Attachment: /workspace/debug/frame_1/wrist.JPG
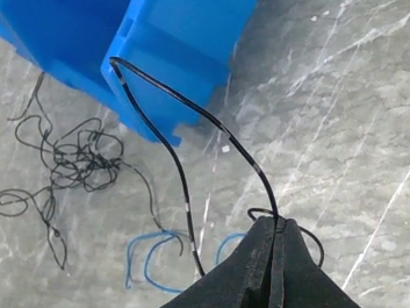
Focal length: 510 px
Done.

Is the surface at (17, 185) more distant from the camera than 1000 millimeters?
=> No.
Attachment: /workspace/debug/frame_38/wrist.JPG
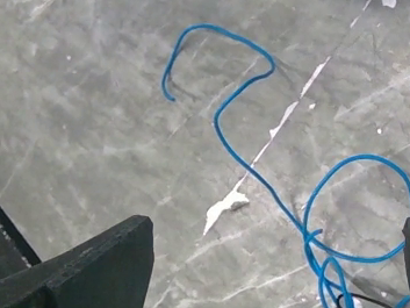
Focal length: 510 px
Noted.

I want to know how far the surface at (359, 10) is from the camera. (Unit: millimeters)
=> About 233 millimeters.
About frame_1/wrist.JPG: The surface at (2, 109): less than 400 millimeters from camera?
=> No.
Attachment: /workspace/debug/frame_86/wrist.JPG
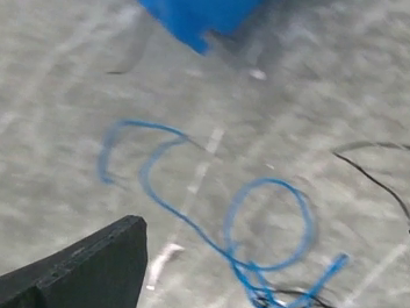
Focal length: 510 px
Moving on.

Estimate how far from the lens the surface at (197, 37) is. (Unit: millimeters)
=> About 304 millimeters.
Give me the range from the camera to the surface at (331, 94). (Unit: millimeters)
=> About 296 millimeters.
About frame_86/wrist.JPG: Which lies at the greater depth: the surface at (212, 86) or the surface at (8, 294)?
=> The surface at (212, 86).
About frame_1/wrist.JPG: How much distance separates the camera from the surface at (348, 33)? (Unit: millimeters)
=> About 354 millimeters.
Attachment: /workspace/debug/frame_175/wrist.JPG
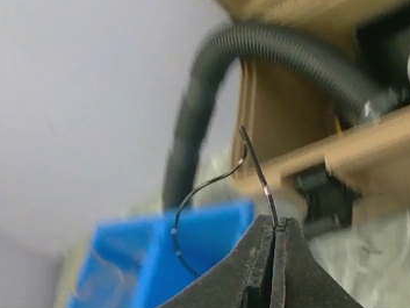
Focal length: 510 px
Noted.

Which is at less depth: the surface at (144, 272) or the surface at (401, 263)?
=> The surface at (401, 263).
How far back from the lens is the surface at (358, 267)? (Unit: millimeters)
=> About 560 millimeters.
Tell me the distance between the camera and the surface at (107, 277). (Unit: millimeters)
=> About 770 millimeters.
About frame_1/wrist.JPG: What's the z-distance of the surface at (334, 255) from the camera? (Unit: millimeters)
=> About 337 millimeters.
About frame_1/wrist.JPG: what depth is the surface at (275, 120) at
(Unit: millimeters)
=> About 382 millimeters.
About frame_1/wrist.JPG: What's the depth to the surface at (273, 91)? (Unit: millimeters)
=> About 387 millimeters.
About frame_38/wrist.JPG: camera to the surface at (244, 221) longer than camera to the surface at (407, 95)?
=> Yes.
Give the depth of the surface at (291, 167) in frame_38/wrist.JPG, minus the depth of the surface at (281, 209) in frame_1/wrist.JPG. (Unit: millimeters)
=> -117 millimeters.
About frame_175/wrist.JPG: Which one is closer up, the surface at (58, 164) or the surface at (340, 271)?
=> The surface at (340, 271).
